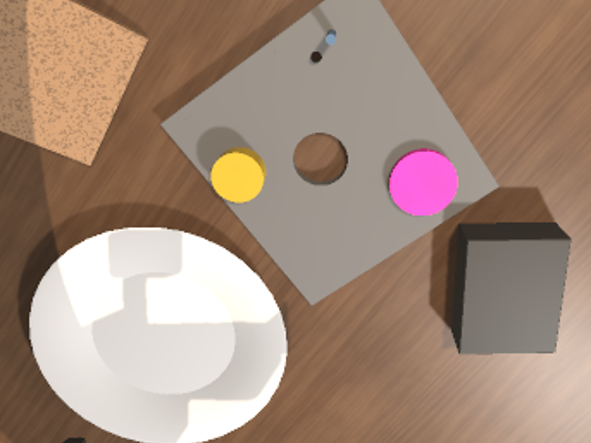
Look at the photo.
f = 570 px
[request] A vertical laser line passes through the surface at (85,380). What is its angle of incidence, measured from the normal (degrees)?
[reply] 15°
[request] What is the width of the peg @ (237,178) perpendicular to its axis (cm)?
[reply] 4.0 cm
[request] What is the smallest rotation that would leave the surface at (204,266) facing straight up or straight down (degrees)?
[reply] 16°
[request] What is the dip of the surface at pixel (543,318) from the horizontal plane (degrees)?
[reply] 0°
